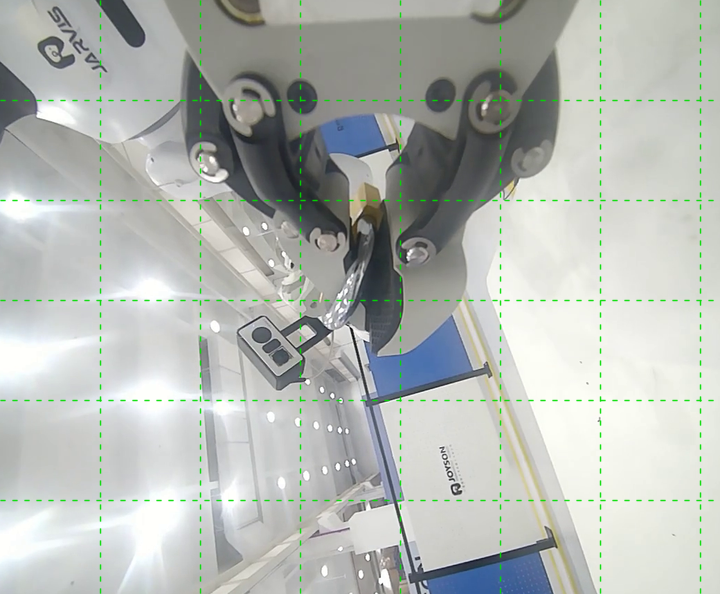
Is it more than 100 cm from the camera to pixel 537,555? yes
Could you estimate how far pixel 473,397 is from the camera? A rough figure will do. 294 cm
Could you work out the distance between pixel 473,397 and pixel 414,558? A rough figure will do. 141 cm
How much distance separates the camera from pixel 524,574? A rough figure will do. 228 cm
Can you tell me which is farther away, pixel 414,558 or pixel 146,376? pixel 146,376
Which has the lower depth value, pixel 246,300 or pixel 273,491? pixel 273,491
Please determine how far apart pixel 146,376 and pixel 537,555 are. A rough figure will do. 585 cm
